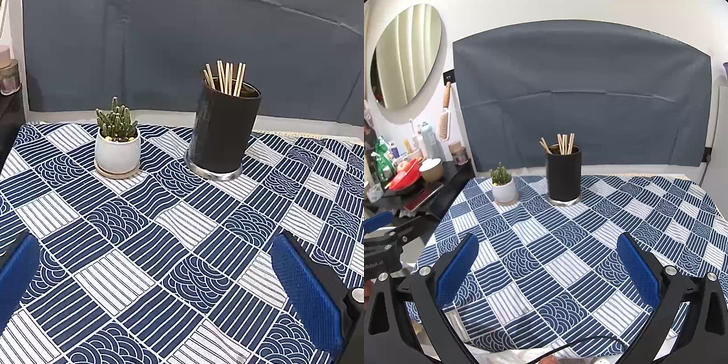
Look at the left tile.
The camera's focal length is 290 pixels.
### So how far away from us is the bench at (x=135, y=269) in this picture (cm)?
The depth of the bench at (x=135, y=269) is 35.4 cm.

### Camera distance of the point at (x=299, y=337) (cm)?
The estimated depth of the point at (x=299, y=337) from the camera is 30.7 cm.

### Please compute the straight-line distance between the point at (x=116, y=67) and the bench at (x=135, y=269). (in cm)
The bench at (x=135, y=269) lies at a distance from the point at (x=116, y=67) of about 44.2 cm.

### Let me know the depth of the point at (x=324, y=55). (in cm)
The camera sees the point at (x=324, y=55) at a depth of 67.4 cm.

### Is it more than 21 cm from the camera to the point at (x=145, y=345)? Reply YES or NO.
YES.

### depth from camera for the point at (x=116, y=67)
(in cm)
Seen from the camera, the point at (x=116, y=67) lies at a depth of 58.7 cm.

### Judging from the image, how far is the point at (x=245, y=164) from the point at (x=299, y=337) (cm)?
As the crow flies, the point at (x=245, y=164) to the point at (x=299, y=337) is 36.5 cm.

